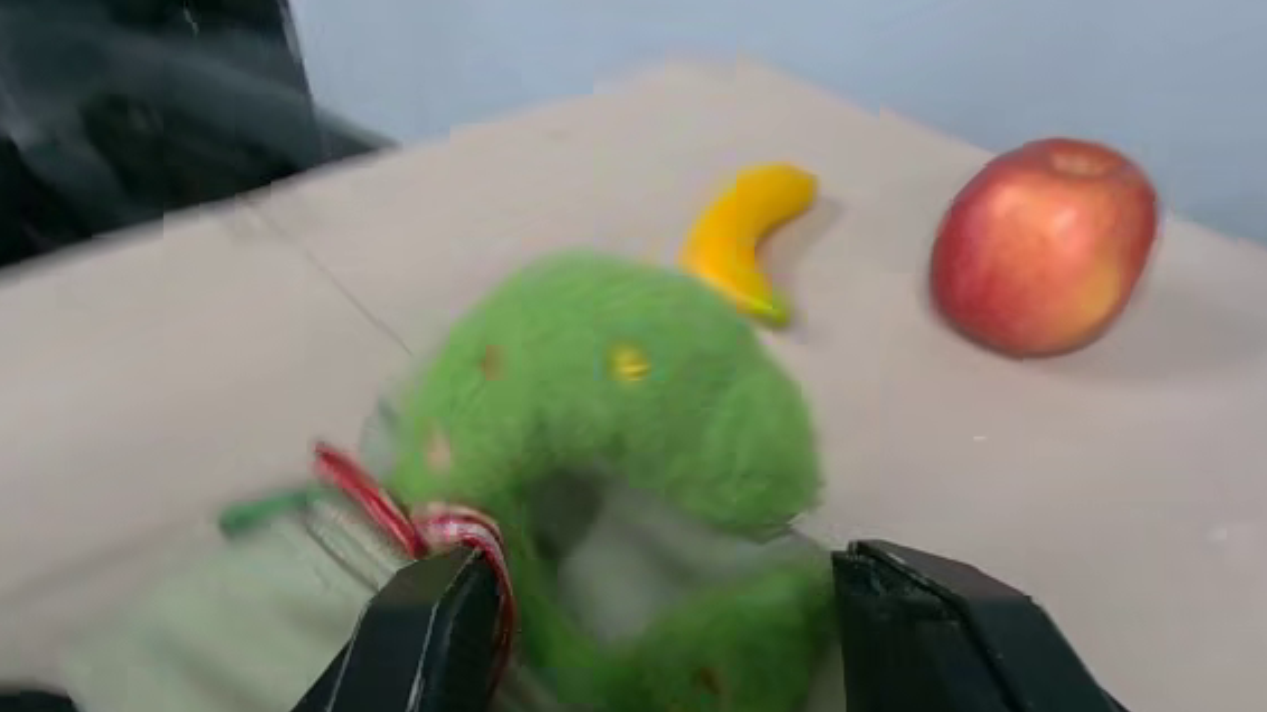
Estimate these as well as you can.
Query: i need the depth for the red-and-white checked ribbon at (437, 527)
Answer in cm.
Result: 11.0
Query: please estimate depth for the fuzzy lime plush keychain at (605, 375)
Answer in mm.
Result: 109
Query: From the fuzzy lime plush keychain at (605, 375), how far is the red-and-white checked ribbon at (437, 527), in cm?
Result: 2.8
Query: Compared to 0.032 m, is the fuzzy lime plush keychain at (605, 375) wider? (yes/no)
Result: Yes
